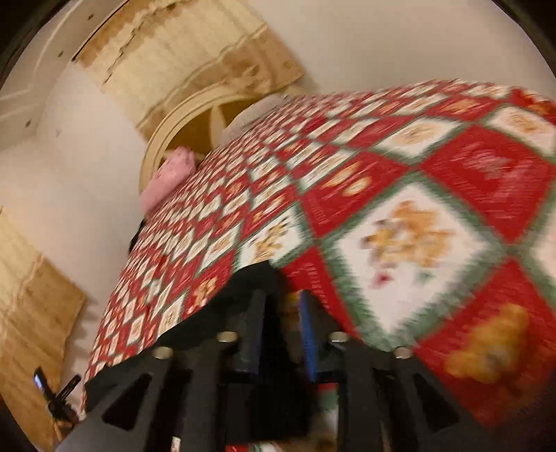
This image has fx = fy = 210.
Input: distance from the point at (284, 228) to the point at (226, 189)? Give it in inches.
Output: I get 18in.
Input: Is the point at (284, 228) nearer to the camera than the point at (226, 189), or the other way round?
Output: the point at (284, 228)
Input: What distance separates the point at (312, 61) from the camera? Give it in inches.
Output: Depth: 54in.
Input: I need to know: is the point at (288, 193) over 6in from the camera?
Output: yes
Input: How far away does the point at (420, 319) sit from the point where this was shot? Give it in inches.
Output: Depth: 3in.
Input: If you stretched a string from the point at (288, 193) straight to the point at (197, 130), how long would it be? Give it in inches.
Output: I get 69in.
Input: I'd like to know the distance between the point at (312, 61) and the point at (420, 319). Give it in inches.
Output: The distance is about 81in.
